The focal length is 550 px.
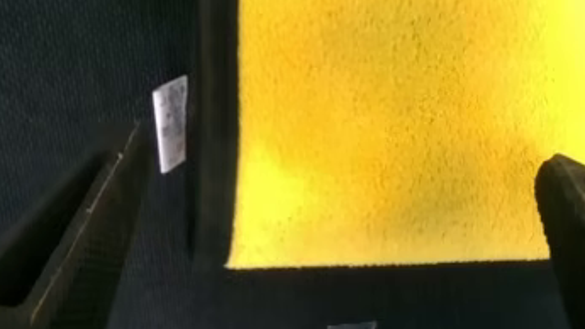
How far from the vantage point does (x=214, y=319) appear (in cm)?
18.0

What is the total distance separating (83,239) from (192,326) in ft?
0.317

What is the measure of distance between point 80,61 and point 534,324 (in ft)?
0.563

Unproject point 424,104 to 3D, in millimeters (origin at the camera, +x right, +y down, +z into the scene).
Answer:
(37, -17, 156)

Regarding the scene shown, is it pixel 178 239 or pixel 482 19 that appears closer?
pixel 482 19

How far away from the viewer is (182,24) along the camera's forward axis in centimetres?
16.9

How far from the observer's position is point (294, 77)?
0.509ft

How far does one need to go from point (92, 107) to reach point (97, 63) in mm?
13

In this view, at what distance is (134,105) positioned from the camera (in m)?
0.171

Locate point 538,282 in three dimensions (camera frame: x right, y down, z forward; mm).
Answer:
(83, 40, 180)

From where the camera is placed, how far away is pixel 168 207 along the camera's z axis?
175 millimetres

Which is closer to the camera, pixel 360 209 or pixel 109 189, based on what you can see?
pixel 109 189

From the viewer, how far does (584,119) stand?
158 millimetres

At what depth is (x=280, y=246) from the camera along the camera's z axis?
0.527 ft

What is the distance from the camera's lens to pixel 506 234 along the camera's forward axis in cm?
16.0

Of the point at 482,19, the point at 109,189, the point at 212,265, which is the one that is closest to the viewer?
the point at 109,189

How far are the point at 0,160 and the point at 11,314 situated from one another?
0.362 feet

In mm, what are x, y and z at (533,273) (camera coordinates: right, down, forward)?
(80, 37, 180)

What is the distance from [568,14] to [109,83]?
13.4cm

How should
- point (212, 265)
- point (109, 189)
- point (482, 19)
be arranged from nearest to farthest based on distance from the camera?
point (109, 189) < point (482, 19) < point (212, 265)

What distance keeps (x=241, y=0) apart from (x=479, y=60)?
2.65 inches

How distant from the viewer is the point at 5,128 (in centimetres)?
17.0
